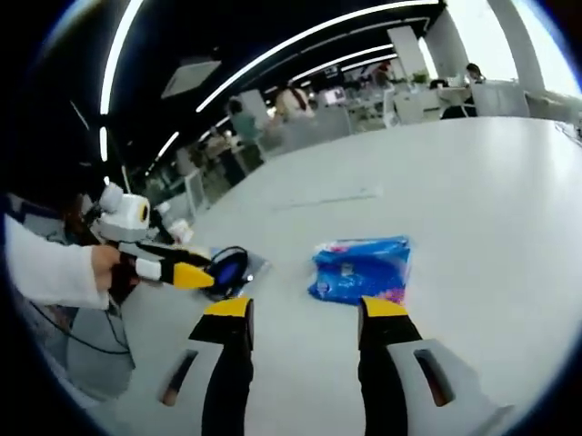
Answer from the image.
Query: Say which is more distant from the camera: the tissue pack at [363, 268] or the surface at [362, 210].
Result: The surface at [362, 210]
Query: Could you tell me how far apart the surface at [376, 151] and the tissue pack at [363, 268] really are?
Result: 49.4 cm
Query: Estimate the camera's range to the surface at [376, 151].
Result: 59.7 cm
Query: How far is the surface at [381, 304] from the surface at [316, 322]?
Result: 15.3 cm
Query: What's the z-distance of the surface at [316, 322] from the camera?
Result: 20.8 cm
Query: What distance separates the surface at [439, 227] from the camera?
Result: 23.8 cm
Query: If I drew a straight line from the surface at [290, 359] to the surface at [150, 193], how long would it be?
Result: 540.5 cm
